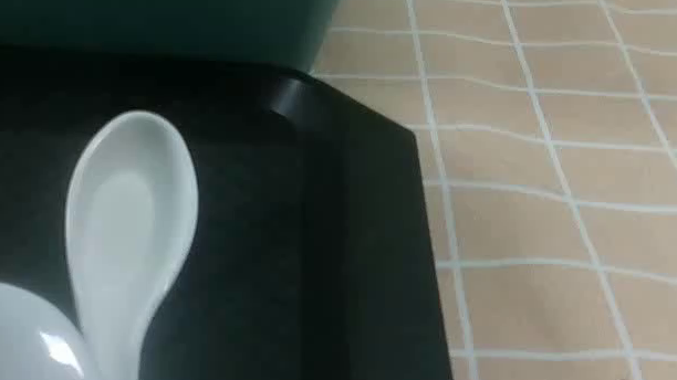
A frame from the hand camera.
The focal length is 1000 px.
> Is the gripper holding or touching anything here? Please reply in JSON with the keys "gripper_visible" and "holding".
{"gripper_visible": false, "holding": null}
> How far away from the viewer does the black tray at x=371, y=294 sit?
Roughly 30.6 centimetres from the viewpoint.
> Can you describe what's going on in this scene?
A white spoon lies in a black tray, with part of a glossy, rounded white object beside it at the lower left. The tray rests on a beige cloth with a white grid pattern. A dark green surface shows along the top left.
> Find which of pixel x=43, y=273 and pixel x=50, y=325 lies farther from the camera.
That would be pixel x=43, y=273.
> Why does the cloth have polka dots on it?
It doesn't; it has a grid of white lines.
